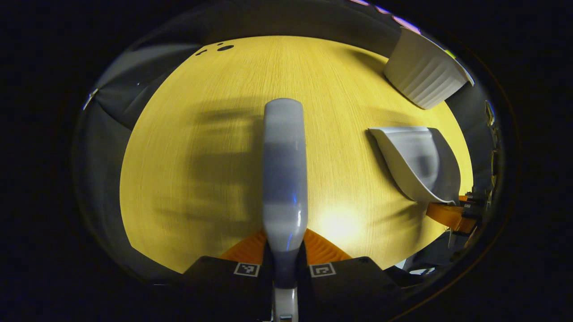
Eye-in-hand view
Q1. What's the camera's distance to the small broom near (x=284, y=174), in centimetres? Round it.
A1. 10 cm

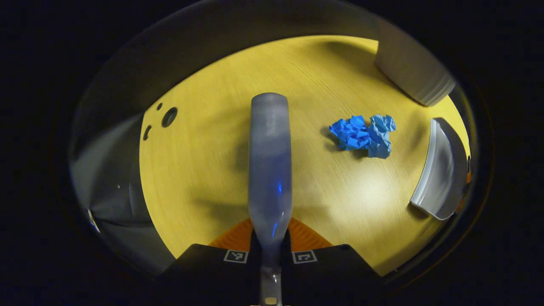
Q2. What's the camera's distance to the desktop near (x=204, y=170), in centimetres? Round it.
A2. 17 cm

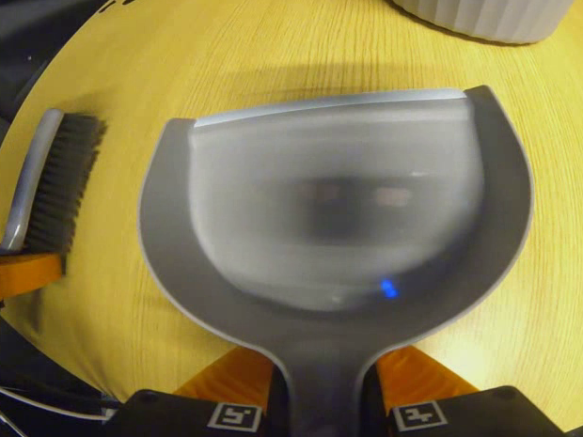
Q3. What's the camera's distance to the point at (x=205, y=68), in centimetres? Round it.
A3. 24 cm

